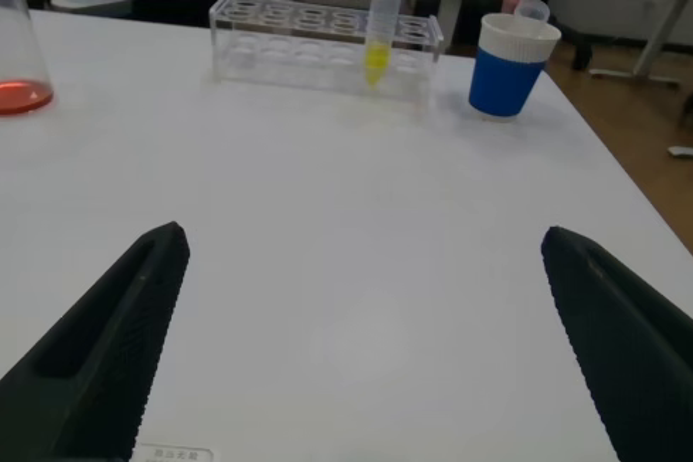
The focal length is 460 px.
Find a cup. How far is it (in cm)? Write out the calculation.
Position in the image: (519, 40)
Opposite edges: (476, 61), (539, 72)
Apparent size = √((539 - 476)² + (72 - 61)²) = 64 px
Real size ≈ 6.2 cm
Depth = focal length × real size / apparent size = 460 × 6.2 / 64 = 44.6 cm
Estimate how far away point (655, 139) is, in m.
2.157
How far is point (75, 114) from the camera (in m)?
0.431
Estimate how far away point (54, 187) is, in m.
0.349
